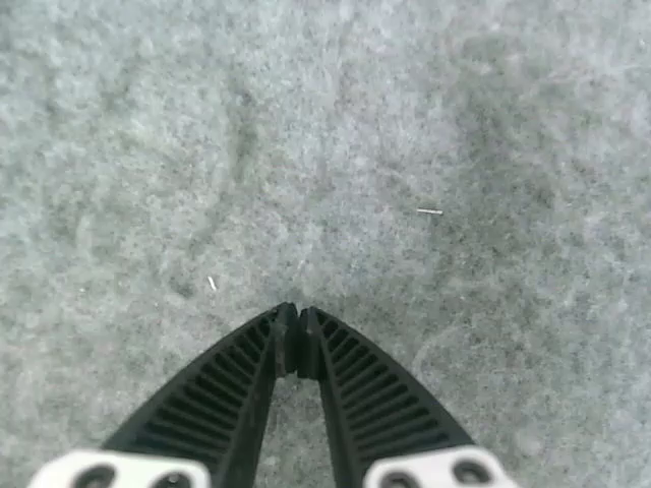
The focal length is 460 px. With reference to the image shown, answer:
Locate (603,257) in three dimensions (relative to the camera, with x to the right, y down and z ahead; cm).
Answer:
(8.8, 0.5, 14.4)

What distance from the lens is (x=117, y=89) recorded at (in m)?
0.13

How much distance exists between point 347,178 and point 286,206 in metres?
0.02

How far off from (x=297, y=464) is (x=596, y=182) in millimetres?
123

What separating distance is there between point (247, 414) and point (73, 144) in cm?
8.6

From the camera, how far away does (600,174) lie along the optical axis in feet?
0.47

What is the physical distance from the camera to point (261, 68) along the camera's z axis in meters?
0.13

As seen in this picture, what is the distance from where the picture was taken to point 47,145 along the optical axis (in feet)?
0.41

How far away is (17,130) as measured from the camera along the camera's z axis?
12.3 centimetres

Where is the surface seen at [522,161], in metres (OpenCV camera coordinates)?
(0.061, -0.024, 0.140)

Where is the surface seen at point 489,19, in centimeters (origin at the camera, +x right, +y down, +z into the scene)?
(4.9, -6.4, 13.5)

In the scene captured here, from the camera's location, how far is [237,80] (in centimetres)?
12.9

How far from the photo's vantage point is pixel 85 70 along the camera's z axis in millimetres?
124

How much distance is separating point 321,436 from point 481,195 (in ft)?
0.28

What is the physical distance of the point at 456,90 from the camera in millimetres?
137

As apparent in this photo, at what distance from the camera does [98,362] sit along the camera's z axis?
126mm

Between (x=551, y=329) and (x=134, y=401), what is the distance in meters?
0.12

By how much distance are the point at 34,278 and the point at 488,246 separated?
0.13m
